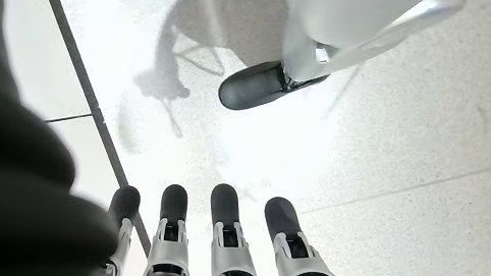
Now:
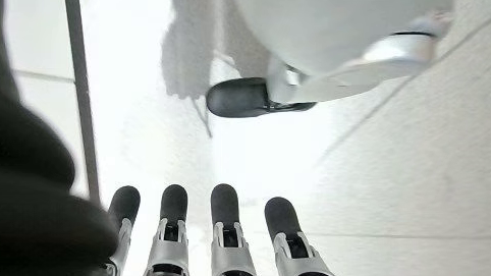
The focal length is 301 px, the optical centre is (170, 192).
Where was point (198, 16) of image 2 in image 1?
[191, 20]
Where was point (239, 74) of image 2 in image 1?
[244, 64]
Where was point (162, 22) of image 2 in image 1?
[155, 34]
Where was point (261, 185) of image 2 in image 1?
[295, 166]
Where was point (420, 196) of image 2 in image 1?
[458, 133]
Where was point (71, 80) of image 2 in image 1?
[90, 116]
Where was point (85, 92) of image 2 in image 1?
[101, 123]
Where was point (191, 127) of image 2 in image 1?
[211, 128]
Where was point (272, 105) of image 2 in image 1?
[289, 85]
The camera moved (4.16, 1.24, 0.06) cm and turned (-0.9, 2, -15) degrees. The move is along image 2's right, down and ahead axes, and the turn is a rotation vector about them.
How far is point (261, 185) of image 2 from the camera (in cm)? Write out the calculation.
Same point in image 1: (295, 166)
Lens distortion: small
Corrected for the turn = (295, 166) rotated by (0.9, -2, 15) degrees = (286, 193)
Parallax in x = 286 - 261 = 25 px
Pixels from centre = 286 - 170 = 116 px
Depth = (focal length * move right - pixels from centre * move ahead) / parallax = (301 * 4.16 - 116 * 0.06) / 25 = (1252.16 - 6.96) / 25 = 1245.2 / 25 = 49.8 cm
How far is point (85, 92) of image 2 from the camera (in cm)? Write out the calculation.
Same point in image 1: (101, 123)
Lens distortion: small
Corrected for the turn = (101, 123) rotated by (0.9, -2, 15) degrees = (111, 100)
Parallax in x = 111 - 85 = 26 px
Pixels from centre = 111 - 170 = -59 px
Depth = (focal length * move right - pixels from centre * move ahead) / parallax = (301 * 4.16 - (-59) * 0.06) / 26 = (1252.16 - (-3.54)) / 26 = 1255.7 / 26 = 48.3 cm
